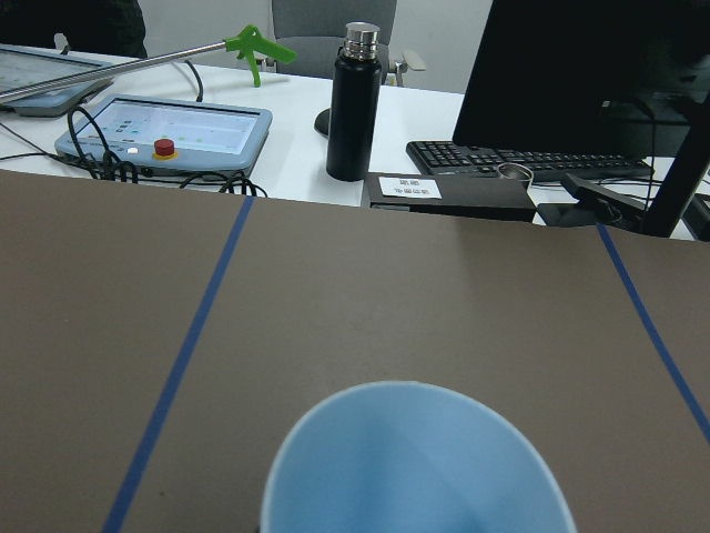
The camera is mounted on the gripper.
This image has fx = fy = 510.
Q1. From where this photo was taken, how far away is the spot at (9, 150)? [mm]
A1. approx. 794mm

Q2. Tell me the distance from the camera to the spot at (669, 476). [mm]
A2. approx. 351mm

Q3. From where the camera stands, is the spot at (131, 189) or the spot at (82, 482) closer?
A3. the spot at (82, 482)

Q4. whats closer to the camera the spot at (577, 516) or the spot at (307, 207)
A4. the spot at (577, 516)

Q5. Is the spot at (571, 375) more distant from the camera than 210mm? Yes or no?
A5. yes

